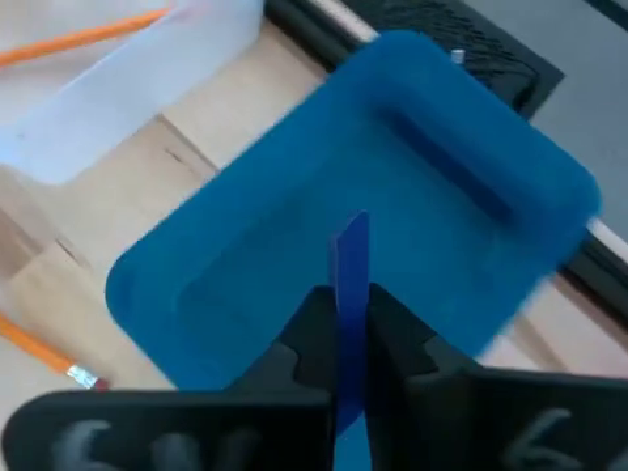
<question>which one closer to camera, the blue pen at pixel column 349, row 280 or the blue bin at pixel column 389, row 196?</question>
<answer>The blue pen</answer>
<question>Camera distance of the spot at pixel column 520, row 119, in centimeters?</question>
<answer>Approx. 19.1 centimeters</answer>
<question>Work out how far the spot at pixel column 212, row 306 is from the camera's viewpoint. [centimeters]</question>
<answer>Approx. 22.3 centimeters</answer>
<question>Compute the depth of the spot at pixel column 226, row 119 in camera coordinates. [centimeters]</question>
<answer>Approx. 25.5 centimeters</answer>
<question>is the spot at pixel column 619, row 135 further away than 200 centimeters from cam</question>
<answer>No</answer>
